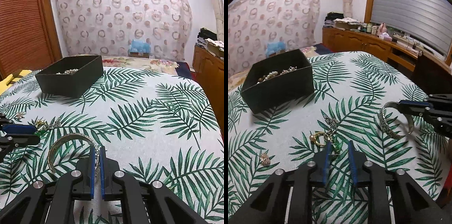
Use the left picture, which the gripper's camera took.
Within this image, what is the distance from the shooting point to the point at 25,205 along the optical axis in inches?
1.55

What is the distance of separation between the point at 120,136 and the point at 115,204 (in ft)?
0.305

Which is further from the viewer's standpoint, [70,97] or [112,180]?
[70,97]

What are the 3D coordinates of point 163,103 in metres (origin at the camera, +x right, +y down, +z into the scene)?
(0.099, -0.016, 0.219)

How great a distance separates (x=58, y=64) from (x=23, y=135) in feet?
0.819

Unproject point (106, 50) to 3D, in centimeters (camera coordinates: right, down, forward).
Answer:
(-6.4, -111.0, 197.9)

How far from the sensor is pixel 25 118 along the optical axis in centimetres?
21.3

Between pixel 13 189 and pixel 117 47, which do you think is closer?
pixel 13 189

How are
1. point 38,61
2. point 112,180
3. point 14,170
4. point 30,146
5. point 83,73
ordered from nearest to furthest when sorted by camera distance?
point 112,180, point 14,170, point 30,146, point 83,73, point 38,61

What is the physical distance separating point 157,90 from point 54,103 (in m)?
0.226

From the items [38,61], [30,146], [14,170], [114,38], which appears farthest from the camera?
[114,38]

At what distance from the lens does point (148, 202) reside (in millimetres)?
61

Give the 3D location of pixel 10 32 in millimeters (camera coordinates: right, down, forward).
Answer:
(-834, -722, 597)

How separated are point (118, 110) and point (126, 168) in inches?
4.10

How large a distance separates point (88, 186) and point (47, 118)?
181mm

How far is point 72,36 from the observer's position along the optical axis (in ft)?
6.194

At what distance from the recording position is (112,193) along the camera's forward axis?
6.4 cm

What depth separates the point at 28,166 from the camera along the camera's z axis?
131 mm

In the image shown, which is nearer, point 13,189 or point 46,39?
point 13,189

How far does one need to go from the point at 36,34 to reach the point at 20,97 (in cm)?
111.6

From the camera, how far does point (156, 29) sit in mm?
1547

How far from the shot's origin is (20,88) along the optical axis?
0.342 meters

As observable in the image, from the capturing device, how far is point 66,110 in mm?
221
